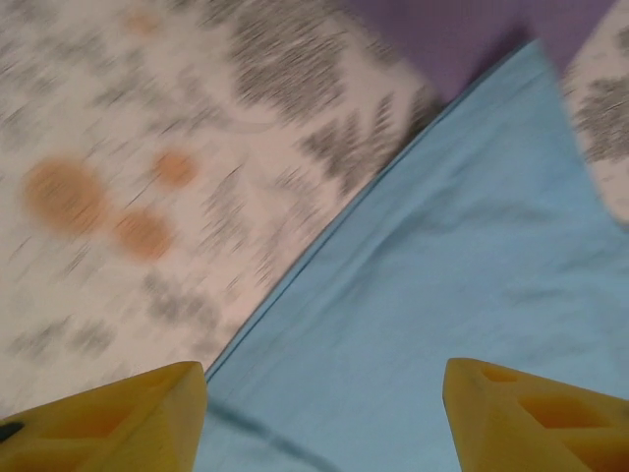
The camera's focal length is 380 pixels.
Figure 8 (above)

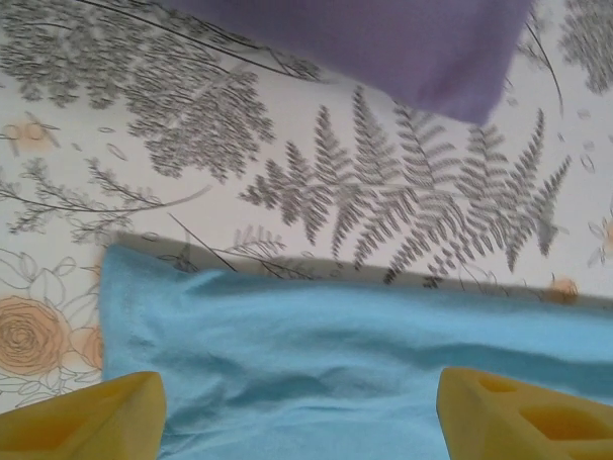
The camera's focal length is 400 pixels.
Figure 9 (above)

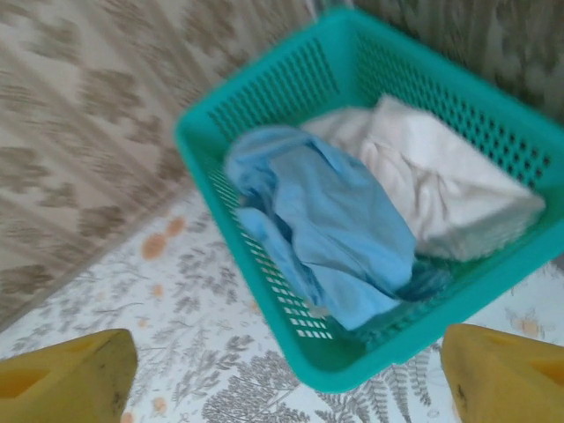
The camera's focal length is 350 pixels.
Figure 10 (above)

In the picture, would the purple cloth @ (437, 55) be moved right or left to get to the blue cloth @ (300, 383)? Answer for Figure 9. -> left
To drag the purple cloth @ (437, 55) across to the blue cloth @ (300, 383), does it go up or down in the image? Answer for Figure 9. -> down
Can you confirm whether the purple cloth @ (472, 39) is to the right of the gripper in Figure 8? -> yes
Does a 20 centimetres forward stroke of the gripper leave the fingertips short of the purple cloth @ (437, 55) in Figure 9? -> no
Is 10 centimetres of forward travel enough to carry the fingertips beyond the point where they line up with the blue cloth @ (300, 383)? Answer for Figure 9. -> yes
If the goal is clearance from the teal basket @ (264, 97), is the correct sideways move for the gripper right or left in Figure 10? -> right
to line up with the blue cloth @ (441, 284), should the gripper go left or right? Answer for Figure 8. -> right
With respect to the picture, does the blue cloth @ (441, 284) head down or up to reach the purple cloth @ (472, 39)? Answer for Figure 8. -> up
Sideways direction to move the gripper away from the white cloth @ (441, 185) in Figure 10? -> left
